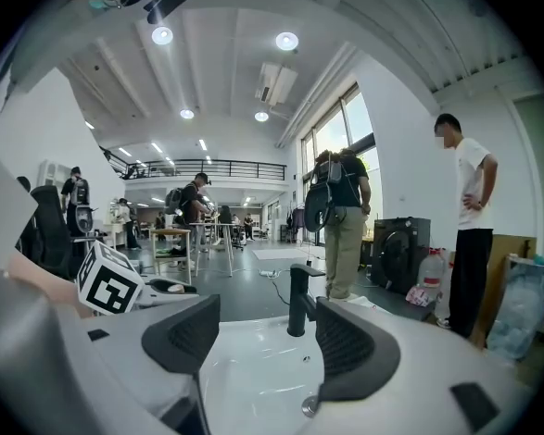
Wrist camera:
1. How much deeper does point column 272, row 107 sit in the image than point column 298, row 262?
by 2.04 metres
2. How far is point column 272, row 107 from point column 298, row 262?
Estimated: 5.58 metres.
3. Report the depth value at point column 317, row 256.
3.10 metres or so.
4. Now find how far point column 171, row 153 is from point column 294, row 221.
My estimate is 6.70 metres.
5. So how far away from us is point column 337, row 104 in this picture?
Estimated at 3.54 metres.
